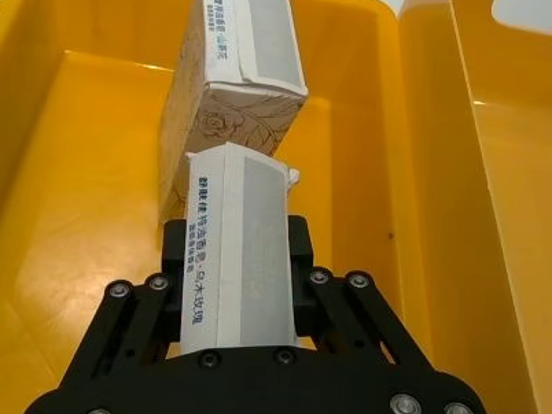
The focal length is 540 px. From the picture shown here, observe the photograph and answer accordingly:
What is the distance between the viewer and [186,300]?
0.473ft

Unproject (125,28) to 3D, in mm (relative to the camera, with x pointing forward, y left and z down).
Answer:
(269, 78, -93)

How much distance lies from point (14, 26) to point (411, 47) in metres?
0.171

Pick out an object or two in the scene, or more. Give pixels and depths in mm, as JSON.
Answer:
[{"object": "upright beige carton", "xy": [235, 233], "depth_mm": 150}]

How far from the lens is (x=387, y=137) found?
0.226 m

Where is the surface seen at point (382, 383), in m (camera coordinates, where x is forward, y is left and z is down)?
(0.115, -0.021, 0.036)

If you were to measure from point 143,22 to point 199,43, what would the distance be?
100 mm

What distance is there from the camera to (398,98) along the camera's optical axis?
9.36 inches

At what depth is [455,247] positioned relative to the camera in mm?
178

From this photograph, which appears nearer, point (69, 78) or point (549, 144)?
point (69, 78)

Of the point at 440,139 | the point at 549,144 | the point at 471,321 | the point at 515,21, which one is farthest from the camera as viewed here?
the point at 515,21

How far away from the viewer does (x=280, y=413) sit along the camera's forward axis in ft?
0.350

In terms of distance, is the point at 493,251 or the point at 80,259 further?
the point at 80,259

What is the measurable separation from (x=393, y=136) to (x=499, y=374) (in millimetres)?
108

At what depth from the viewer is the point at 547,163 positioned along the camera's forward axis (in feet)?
1.124

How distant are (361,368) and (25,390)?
146 mm

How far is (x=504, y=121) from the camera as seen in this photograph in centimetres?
34.9

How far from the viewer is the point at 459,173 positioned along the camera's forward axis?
0.180m
